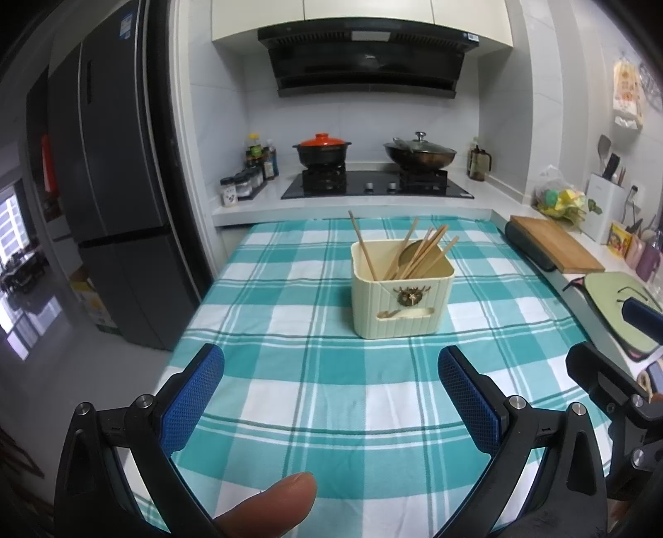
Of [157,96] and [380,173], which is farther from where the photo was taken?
[380,173]

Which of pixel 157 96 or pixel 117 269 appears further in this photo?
pixel 117 269

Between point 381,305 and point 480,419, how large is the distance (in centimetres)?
31.7

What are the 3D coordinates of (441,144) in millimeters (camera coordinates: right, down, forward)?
(609, -705, 1165)

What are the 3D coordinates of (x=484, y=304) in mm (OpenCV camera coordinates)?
(326, 65, 467)

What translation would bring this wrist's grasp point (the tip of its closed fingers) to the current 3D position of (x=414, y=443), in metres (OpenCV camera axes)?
(0.110, 0.185, 0.136)

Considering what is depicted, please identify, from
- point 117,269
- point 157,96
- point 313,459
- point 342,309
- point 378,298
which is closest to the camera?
point 313,459

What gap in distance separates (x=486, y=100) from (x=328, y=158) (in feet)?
3.05

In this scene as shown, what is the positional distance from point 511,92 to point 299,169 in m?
1.16

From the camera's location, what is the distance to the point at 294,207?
2.733 feet

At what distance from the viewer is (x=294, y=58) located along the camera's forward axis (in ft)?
2.67

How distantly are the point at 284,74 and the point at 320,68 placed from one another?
0.538ft

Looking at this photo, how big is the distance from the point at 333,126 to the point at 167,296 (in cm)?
116.6

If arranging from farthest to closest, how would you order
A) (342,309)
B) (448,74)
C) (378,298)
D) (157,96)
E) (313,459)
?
(448,74) → (157,96) → (342,309) → (378,298) → (313,459)

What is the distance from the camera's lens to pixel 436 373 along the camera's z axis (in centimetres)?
35.6

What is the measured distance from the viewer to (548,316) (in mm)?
408

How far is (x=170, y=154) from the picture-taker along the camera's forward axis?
2.147ft

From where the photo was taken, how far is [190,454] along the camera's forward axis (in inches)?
9.89

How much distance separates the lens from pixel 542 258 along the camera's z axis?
1.648 feet

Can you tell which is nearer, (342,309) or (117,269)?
(342,309)

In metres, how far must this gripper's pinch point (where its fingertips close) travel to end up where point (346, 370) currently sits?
0.28

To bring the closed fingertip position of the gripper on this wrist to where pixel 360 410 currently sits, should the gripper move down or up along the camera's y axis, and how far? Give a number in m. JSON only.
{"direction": "down", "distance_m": 0.155}

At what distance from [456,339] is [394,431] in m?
0.21

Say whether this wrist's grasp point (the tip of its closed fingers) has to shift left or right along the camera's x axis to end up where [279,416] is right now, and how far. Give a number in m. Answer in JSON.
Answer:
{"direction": "left", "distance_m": 0.070}

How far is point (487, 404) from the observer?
6.5 cm

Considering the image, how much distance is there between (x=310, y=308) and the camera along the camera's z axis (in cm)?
50.2

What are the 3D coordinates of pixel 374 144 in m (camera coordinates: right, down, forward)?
(0.235, -0.680, 1.209)
